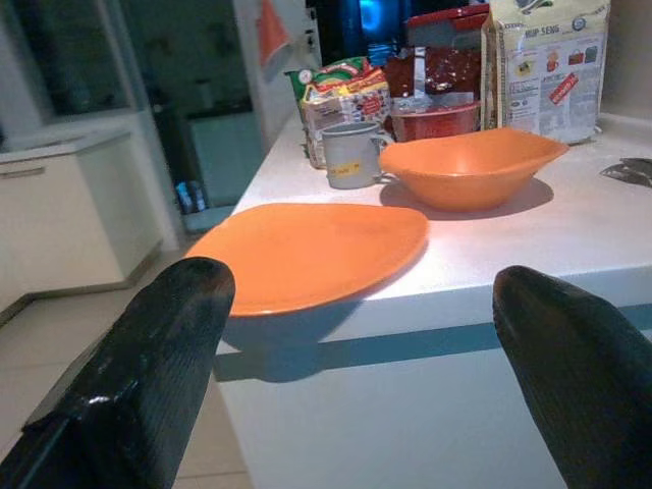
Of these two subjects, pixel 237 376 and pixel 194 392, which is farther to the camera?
pixel 237 376

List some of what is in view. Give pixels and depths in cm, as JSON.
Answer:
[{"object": "white counter", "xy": [571, 259], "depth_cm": 31.3}]

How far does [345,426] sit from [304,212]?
227 mm

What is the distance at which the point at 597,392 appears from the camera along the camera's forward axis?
0.211ft

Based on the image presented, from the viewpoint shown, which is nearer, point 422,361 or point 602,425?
point 602,425

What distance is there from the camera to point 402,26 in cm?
74.3

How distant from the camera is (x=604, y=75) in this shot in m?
0.605

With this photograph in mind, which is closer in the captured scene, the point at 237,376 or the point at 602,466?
the point at 602,466

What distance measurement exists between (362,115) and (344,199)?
0.190 meters

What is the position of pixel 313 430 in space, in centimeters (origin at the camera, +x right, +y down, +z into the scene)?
(-1.6, 17.3, 38.7)

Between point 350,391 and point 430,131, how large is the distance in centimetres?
36.9

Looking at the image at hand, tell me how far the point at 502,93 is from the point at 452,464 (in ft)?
1.554

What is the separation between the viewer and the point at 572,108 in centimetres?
57.9

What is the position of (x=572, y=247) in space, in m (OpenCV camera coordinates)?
(0.194, 0.002, 0.332)

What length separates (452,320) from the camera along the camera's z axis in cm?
31.0

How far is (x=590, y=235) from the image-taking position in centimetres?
34.5

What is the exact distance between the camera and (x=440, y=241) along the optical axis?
1.217ft

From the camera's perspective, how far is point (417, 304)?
303 mm
